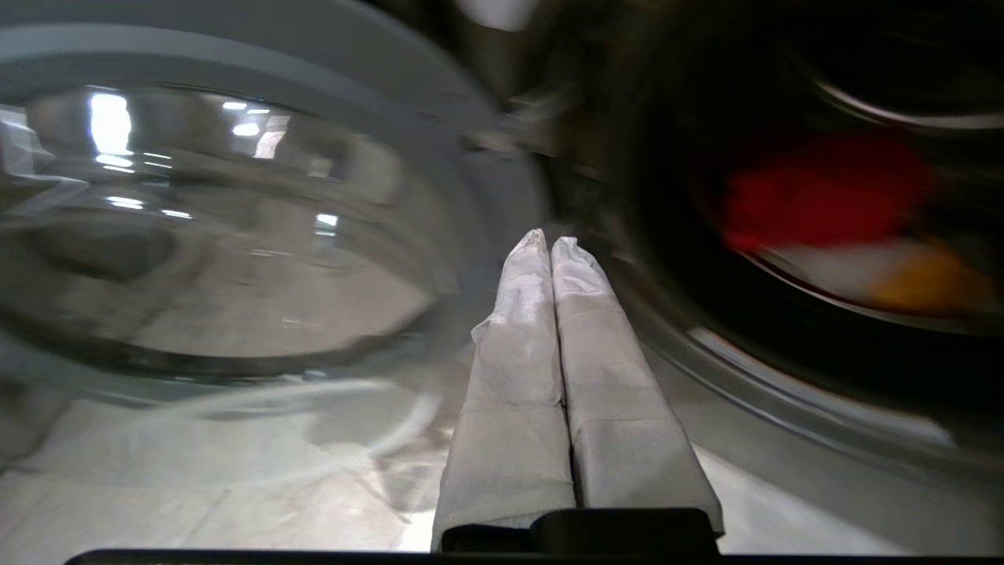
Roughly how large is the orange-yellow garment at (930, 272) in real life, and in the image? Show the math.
Physical size ≈ 7.6 cm
Opposite edges: (930, 242), (930, 315)
Apparent size = 315 − 242 = 73 px
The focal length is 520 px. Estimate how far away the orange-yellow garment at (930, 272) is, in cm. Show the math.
Depth = focal length × physical size ÷ apparent size = 520 × 7.6 ÷ 73 = 54.1 cm
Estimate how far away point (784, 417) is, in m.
0.559
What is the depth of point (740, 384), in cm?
57.8
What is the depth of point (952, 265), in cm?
50.8
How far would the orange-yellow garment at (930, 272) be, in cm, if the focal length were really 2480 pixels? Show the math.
Depth = focal length × physical size ÷ apparent size = 2480 × 7.6 ÷ 73 = 258.2 cm
